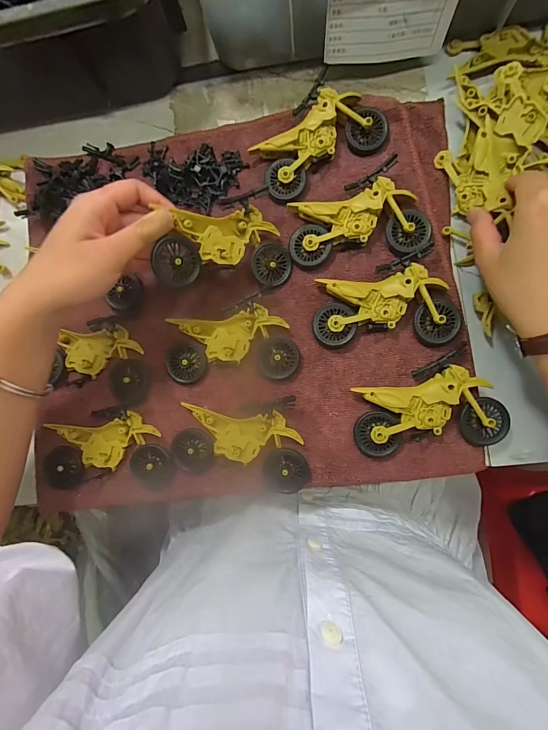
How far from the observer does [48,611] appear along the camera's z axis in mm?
207

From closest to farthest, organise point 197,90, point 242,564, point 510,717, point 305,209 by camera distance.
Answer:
point 510,717
point 242,564
point 305,209
point 197,90

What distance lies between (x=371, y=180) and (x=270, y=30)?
0.15 metres

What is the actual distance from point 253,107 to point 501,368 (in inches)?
13.16

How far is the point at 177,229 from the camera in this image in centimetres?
26.3

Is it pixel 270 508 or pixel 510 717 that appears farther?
pixel 270 508

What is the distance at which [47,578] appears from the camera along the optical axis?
21.9 centimetres

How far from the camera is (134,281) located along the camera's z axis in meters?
0.32

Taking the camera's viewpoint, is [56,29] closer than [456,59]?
Yes

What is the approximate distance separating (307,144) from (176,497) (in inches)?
13.00

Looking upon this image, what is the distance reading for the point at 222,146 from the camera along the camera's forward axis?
326 mm

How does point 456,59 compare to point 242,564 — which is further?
point 456,59

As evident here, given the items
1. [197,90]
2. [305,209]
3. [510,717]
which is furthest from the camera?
[197,90]

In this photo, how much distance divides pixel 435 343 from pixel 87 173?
35.2 cm

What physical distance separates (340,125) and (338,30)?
0.224ft

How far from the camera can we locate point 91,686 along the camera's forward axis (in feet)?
0.56

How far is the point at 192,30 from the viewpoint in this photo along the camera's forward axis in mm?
339

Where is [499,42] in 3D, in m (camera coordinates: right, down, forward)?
(0.197, -0.282, 0.304)

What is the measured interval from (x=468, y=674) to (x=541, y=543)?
1.442ft

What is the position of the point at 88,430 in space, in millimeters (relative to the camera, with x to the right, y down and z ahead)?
(-168, 59, 315)

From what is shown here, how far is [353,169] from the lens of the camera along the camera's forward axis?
0.32 m

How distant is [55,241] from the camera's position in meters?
0.22

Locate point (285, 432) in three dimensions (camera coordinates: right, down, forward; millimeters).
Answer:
(10, 57, 292)
